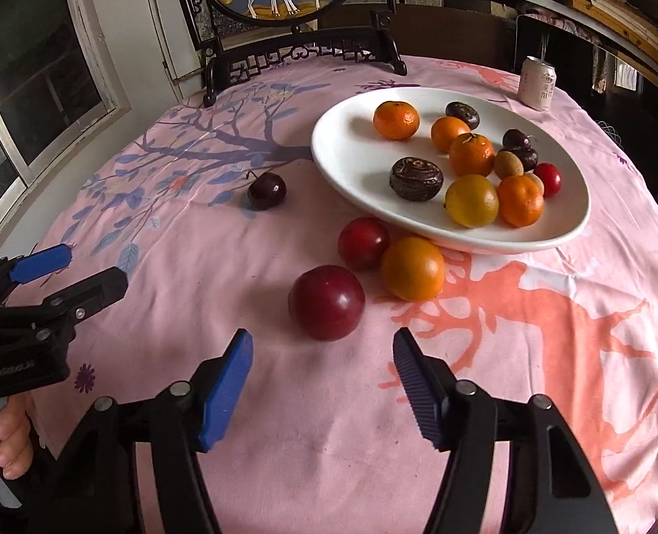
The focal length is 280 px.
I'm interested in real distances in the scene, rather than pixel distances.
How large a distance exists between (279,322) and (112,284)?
9.9 centimetres

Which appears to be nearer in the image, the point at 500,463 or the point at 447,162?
the point at 500,463

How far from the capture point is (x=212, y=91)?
1.428 ft

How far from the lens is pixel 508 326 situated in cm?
13.9

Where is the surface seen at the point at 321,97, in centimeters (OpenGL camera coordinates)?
(-0.9, 23.9, -34.3)

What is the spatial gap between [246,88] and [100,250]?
0.404 meters

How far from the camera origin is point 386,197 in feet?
0.659

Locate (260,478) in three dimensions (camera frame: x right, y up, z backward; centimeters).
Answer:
(-3.3, -10.5, -10.7)

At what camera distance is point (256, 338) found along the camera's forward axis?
15.5 centimetres

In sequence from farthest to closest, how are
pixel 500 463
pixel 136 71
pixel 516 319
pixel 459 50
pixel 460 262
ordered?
pixel 136 71 > pixel 459 50 > pixel 460 262 > pixel 516 319 > pixel 500 463

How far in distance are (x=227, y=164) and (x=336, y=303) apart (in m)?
0.219

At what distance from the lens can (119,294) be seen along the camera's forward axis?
119mm

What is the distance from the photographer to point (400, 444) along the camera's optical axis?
0.371 ft

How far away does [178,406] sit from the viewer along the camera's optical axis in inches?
2.49

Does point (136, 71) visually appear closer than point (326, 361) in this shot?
No

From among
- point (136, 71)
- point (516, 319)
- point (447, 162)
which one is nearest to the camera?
point (516, 319)

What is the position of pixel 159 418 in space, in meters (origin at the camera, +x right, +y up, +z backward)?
(-0.045, -0.041, -0.057)

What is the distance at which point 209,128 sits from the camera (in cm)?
35.7

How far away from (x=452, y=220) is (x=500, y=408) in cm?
14.1

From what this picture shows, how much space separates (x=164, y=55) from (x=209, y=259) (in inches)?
58.33

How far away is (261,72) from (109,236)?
17.51 inches

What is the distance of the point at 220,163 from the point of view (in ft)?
0.906
